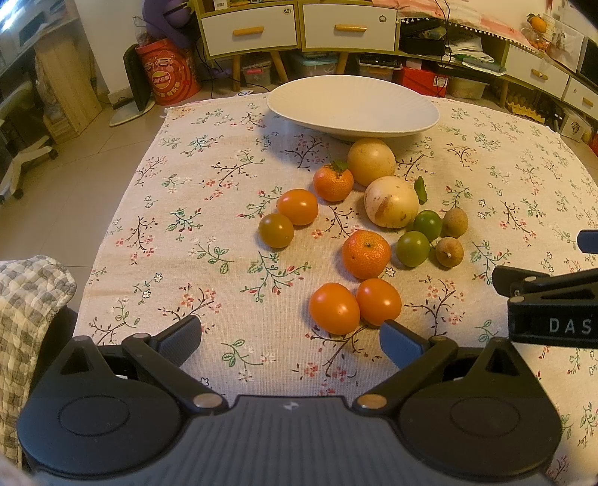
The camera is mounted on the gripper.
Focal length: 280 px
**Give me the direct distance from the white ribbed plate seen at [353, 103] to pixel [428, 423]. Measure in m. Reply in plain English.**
The white ribbed plate seen at [353, 103] and pixel [428, 423] are 0.394m apart.

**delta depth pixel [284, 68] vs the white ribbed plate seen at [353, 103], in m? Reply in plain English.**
Compared with the white ribbed plate seen at [353, 103], pixel [284, 68] is farther from the lens by 0.672m.

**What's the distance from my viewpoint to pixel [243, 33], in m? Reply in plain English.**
Relative to the camera, pixel [243, 33] sits at a depth of 0.815m.

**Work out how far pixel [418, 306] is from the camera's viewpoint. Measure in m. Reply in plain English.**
From the viewpoint of this photo, pixel [418, 306] is 0.200m away.

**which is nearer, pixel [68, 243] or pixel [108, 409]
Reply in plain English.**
In the comparison between pixel [68, 243] and pixel [108, 409], the closer to the camera is pixel [108, 409].

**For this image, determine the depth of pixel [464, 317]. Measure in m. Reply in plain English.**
Seen from the camera, pixel [464, 317] lies at a depth of 0.190m.

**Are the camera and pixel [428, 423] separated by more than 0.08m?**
No

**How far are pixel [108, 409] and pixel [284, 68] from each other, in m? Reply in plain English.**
The segment joining pixel [108, 409] and pixel [284, 68] has a length of 1.288m.

